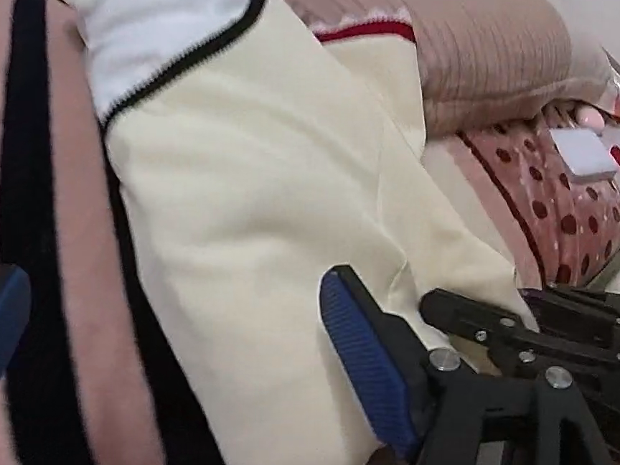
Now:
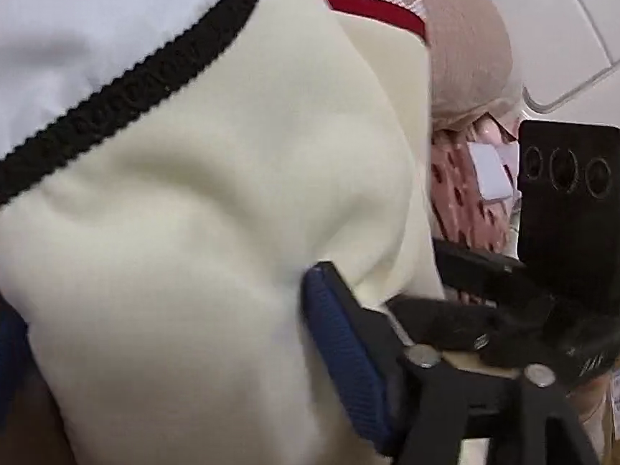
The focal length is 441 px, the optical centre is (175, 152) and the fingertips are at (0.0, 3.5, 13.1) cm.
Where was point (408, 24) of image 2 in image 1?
[393, 30]
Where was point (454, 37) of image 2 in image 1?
[482, 34]
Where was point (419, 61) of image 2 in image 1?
[405, 55]
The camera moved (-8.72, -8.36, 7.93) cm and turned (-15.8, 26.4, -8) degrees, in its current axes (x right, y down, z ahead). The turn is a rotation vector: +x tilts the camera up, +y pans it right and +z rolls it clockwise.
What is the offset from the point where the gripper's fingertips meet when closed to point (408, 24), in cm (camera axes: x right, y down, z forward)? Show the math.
Same point in image 1: (393, 30)
Lens distortion: significant, but it mostly cancels in the depth
Without the rotation = (393, 30) rotated by (15.8, -26.4, 8) degrees = (207, -73)
Disparity in x = 207 - 408 = -201 px
Pixels from centre = 207 - 175 = 32 px
Depth = (focal length * move right - pixels from centre * move ahead) / disparity = (441 * (-8.72) - 32 * 7.93) / (-201) = (-3845.52 - 253.76) / (-201) = -4099.28 / (-201) = 20.4 cm
Right of the camera: about 12.4 cm
Down from the camera: about -6.8 cm
From the fingertips = (right, down, depth) - fingertips = (12.4, -6.8, 20.4) - (0.0, 3.5, 13.1) = (12.4, -10.3, 7.3) cm
If I closed now, would that point be between the fingertips? no
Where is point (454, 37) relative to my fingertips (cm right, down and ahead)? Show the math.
Same point in image 1: (482, 34)
Lens distortion: significant, but it mostly cancels in the depth
Without the rotation = (482, 34) rotated by (15.8, -26.4, 8) degrees = (274, -45)
Disparity in x = 274 - 454 = -180 px
Pixels from centre = 274 - 175 = 99 px
Depth = (focal length * move right - pixels from centre * move ahead) / disparity = (441 * (-8.72) - 99 * 7.93) / (-180) = (-3845.52 - 785.07) / (-180) = -4630.59 / (-180) = 25.7 cm
Right of the camera: about 19.6 cm
Down from the camera: about -8.1 cm
From the fingertips = (right, down, depth) - fingertips = (19.6, -8.1, 25.7) - (0.0, 3.5, 13.1) = (19.6, -11.6, 12.6) cm
If I closed now, would that point be between the fingertips? no
